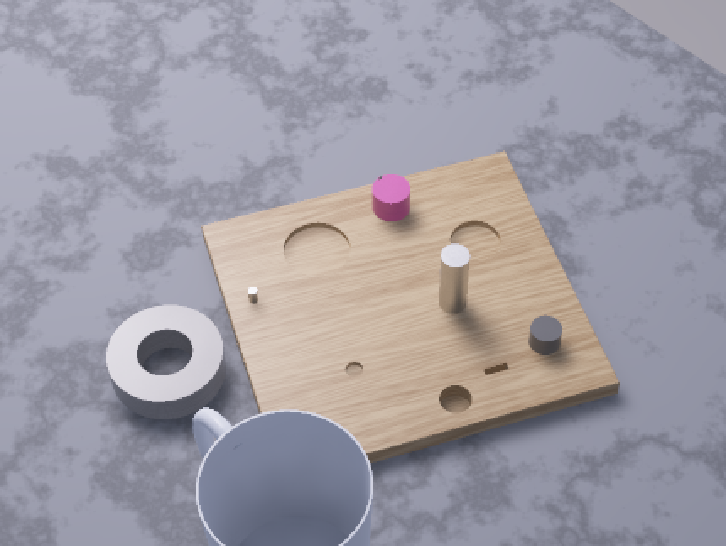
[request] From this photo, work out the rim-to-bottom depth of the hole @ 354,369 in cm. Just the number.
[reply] 0.3
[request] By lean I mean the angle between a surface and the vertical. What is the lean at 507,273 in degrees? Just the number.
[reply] 90
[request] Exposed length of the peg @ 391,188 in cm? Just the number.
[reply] 1.8
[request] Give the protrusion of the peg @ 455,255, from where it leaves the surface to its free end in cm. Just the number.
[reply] 4.5
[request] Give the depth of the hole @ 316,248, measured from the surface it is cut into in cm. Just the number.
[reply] 0.4
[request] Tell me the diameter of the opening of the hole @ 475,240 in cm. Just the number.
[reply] 3.1
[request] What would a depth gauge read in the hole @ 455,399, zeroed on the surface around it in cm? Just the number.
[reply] 1.0
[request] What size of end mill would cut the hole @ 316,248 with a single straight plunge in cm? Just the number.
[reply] 4.1
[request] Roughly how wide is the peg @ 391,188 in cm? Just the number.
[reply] 2.3
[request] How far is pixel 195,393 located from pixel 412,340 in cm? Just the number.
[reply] 12.9
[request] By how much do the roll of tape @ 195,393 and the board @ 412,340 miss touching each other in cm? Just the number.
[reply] 0.9
